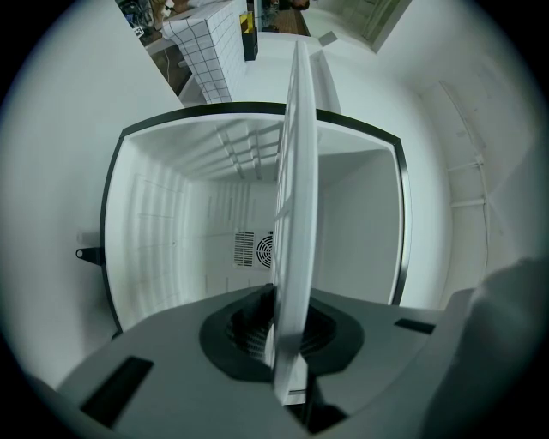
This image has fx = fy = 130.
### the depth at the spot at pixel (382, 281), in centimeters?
14.0 cm

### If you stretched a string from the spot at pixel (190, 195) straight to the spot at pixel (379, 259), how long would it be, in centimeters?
43.4 cm

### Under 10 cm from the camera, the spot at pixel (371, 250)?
Nope

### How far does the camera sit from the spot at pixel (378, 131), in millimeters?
127 mm

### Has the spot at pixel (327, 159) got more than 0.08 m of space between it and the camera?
Yep

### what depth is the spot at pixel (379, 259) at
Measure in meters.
0.151 m

